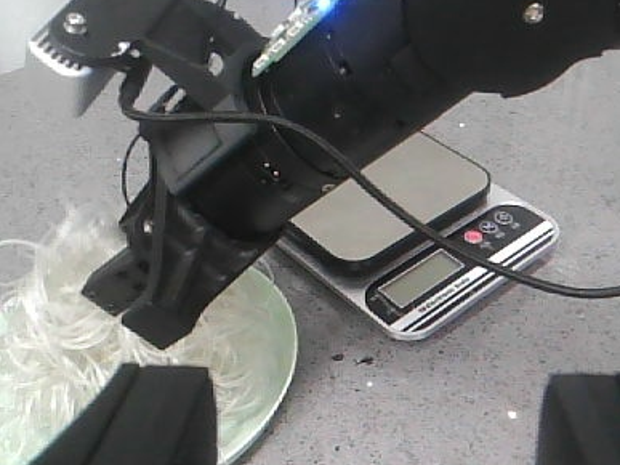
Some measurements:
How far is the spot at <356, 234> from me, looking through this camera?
Approximately 19.1 inches.
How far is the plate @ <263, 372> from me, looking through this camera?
Approximately 16.7 inches.
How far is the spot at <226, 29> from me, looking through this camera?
Approximately 12.8 inches.
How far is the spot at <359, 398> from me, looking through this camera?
Approximately 17.1 inches.
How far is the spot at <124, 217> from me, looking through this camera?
Approximately 14.0 inches.
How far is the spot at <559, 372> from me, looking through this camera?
Approximately 17.1 inches.
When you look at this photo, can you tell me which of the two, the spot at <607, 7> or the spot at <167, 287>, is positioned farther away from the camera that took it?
The spot at <167, 287> is farther.
